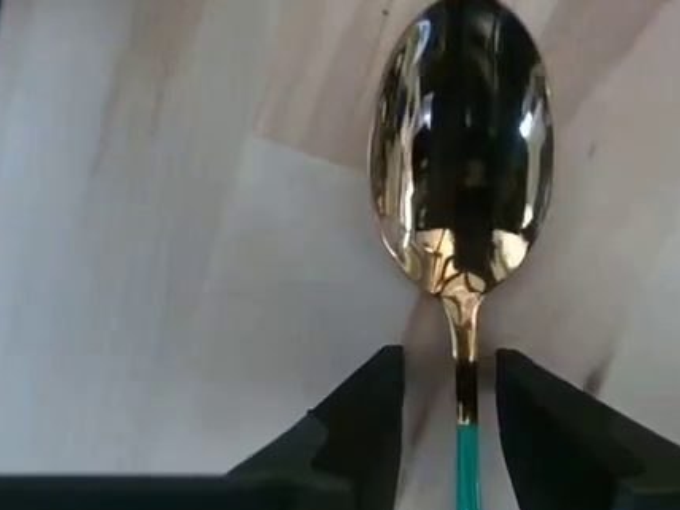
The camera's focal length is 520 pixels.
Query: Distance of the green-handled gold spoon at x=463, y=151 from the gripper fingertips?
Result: 4.6 cm in a straight line.
